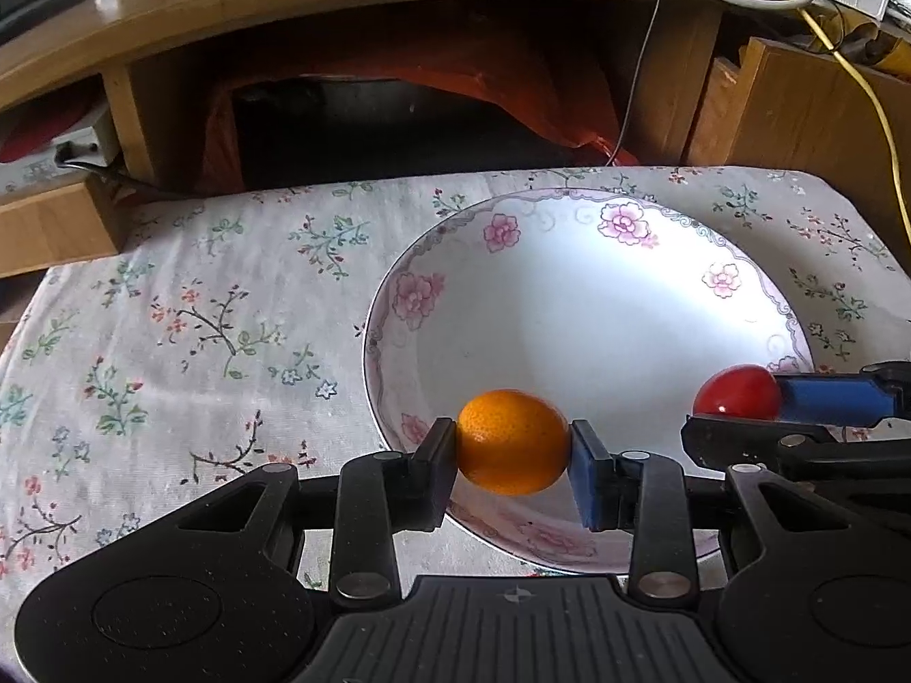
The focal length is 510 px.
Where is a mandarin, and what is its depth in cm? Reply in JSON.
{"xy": [512, 439], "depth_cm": 13.0}
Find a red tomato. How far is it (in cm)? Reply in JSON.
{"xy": [744, 390], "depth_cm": 16.1}
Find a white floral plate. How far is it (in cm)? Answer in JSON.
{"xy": [599, 303], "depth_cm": 23.6}
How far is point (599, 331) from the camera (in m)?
0.23
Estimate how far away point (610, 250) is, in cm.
24.8
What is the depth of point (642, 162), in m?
0.45
